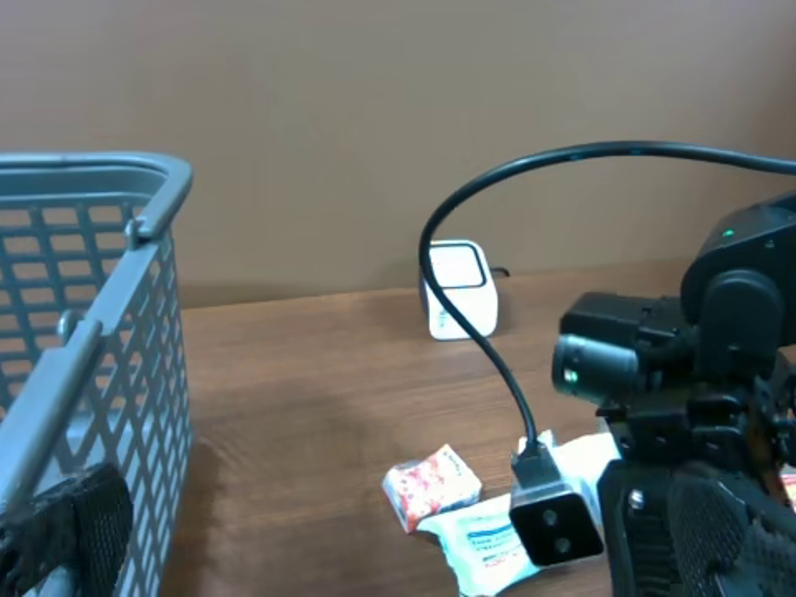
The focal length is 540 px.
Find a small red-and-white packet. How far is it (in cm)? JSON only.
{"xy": [431, 486], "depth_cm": 45.5}
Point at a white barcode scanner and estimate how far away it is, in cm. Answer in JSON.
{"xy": [458, 257], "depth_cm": 71.7}
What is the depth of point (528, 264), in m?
0.853
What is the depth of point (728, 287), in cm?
24.0
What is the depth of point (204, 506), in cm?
47.0
